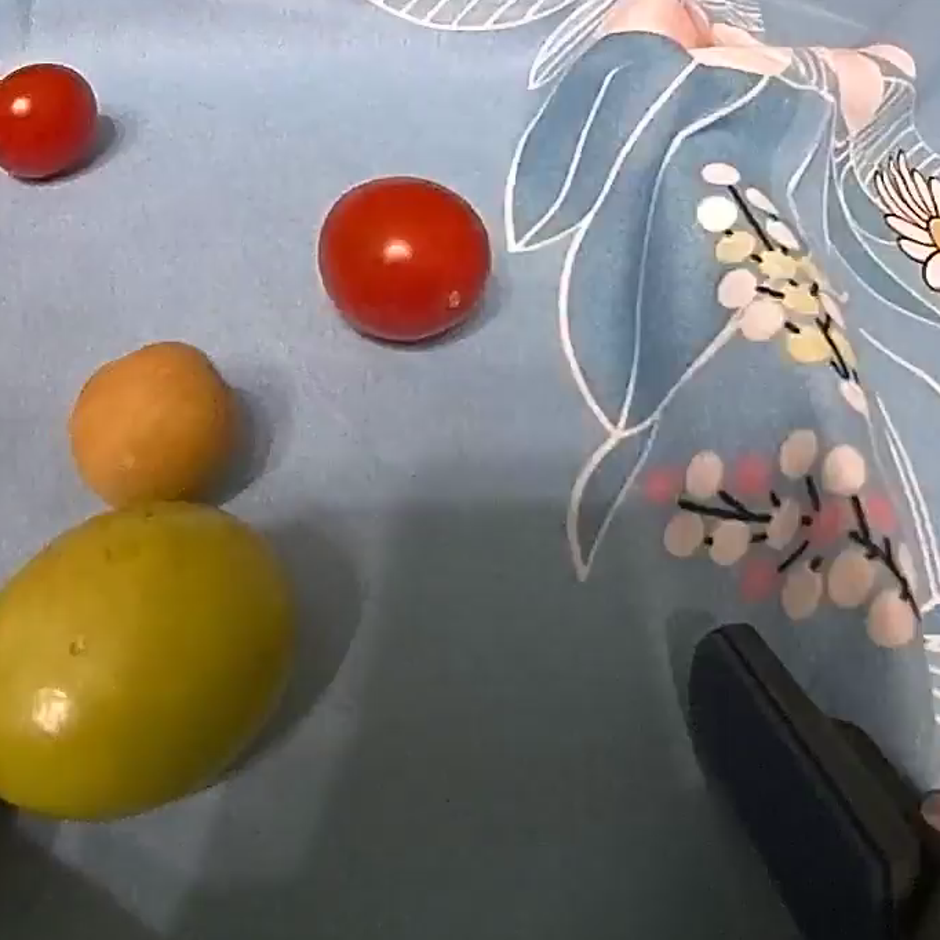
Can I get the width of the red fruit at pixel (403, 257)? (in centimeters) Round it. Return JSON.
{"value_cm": 3}
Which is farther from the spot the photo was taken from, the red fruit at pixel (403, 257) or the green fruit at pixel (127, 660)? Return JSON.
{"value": "red fruit"}
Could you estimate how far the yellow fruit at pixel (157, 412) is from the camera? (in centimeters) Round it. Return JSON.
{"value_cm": 12}
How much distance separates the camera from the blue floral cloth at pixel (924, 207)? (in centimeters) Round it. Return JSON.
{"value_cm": 21}
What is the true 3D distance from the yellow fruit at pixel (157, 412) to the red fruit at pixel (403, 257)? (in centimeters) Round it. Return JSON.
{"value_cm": 5}
